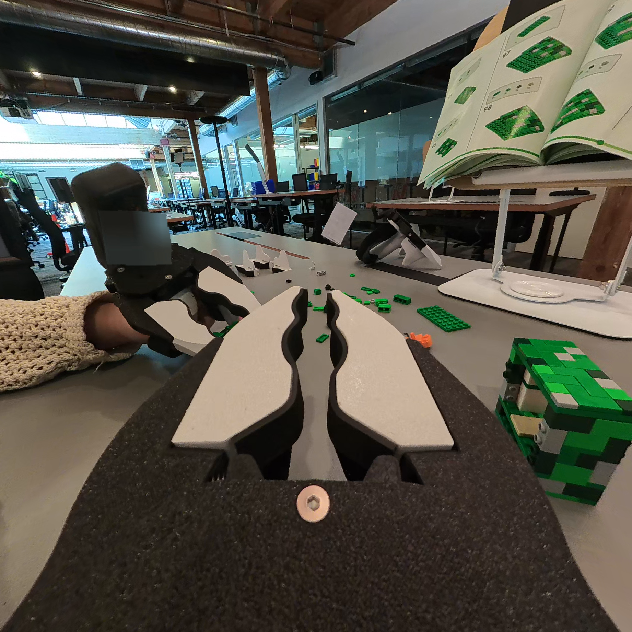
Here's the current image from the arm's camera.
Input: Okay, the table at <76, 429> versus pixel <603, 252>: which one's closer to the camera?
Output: the table at <76, 429>
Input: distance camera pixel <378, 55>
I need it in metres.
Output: ~4.040 metres
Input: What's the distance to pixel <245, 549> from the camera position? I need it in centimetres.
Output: ~4.4 centimetres
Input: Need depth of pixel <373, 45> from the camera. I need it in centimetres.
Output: ~405.0 centimetres
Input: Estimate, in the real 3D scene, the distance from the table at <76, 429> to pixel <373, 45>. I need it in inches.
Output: ~224.6 inches
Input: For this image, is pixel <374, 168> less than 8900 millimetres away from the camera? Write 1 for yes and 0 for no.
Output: 1
